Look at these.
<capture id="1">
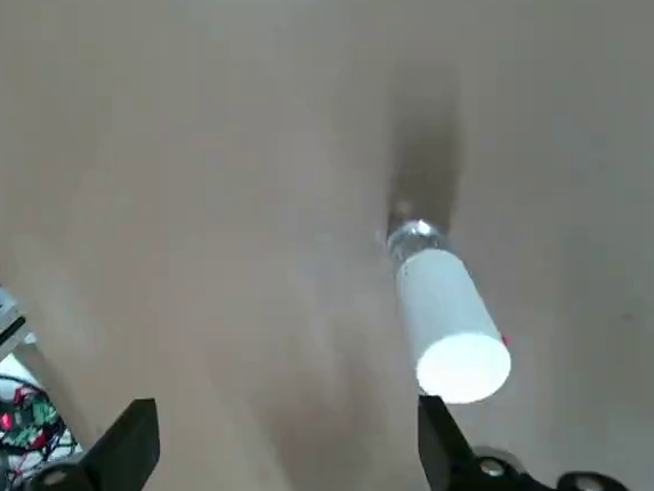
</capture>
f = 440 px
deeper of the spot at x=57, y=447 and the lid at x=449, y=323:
the spot at x=57, y=447
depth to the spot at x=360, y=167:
40.0 centimetres
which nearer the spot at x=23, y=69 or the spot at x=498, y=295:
the spot at x=23, y=69
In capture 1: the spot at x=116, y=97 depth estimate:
37.2 centimetres
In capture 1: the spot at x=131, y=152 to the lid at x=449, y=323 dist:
30.8 centimetres
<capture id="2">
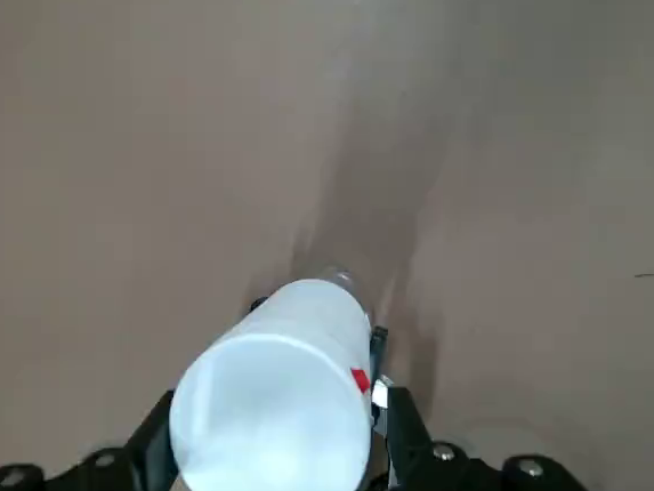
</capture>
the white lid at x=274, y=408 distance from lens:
11.7 centimetres
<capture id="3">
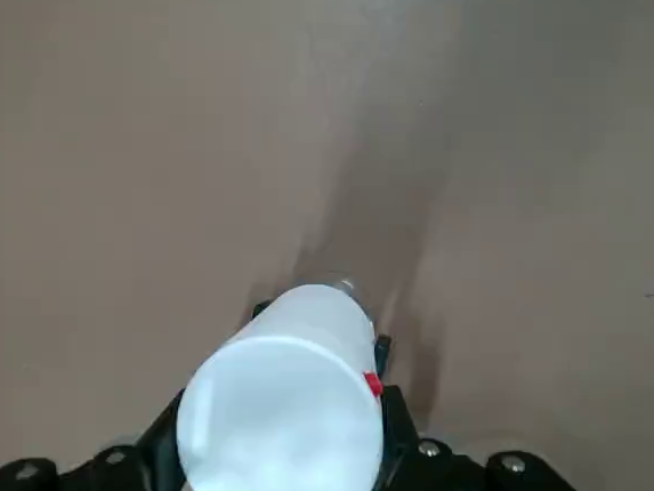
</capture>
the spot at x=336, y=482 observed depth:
11.5 centimetres
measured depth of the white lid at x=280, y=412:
11.5 centimetres
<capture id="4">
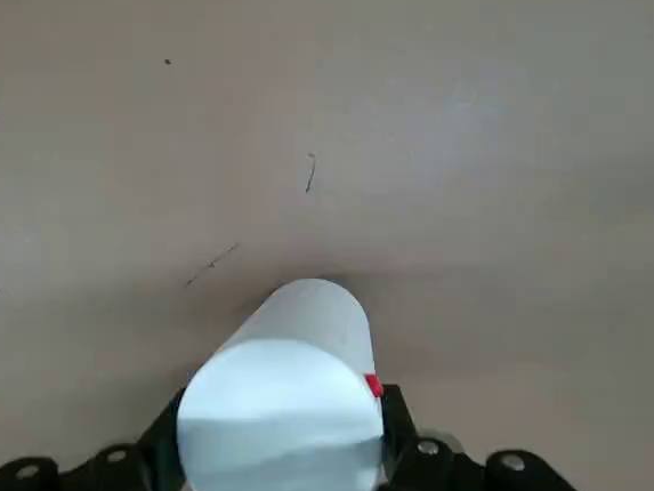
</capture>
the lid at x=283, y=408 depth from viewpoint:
11.4 centimetres
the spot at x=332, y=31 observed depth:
22.9 centimetres
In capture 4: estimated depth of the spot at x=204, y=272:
23.8 centimetres
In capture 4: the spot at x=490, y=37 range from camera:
22.9 centimetres
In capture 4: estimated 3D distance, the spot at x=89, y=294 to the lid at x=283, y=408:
17.3 centimetres
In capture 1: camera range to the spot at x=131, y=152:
39.3 centimetres
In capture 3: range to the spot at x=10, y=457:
34.6 centimetres
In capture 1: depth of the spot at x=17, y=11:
34.1 centimetres
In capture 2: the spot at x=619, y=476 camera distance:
28.6 centimetres
